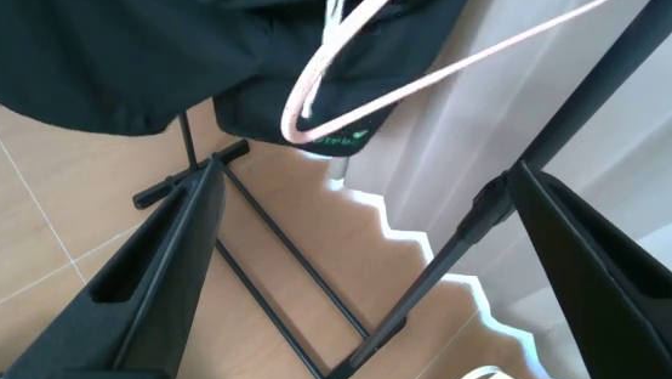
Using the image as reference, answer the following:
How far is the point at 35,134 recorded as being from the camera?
1.22 metres

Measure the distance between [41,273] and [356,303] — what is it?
0.84 m

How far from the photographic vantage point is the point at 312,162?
140.3 cm

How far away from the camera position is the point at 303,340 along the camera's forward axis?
1.05m

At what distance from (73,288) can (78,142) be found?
1.611 feet

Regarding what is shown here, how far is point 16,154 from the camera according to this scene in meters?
1.16

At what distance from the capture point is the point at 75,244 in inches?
41.37

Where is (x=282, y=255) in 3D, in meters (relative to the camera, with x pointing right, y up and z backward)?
(-0.163, -0.201, -1.180)

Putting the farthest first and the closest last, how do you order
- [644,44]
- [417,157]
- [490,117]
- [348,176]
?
[348,176] → [417,157] → [490,117] → [644,44]

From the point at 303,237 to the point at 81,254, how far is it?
61.7 cm

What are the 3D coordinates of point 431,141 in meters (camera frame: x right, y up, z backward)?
(0.239, 0.120, -0.966)

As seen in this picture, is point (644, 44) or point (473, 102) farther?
point (473, 102)

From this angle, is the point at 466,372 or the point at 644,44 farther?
the point at 466,372

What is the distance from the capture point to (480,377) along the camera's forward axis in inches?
29.18

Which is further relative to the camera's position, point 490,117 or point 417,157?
point 417,157

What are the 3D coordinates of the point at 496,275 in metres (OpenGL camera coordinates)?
(0.459, -0.244, -1.090)

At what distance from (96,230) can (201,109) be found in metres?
0.58

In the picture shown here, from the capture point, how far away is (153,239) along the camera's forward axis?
0.365 ft

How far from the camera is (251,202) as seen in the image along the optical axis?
1.25 metres

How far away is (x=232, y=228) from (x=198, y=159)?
0.30 metres

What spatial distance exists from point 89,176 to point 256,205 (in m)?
0.51

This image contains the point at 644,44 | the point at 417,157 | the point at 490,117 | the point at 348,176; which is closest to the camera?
the point at 644,44

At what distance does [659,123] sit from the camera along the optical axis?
0.58m
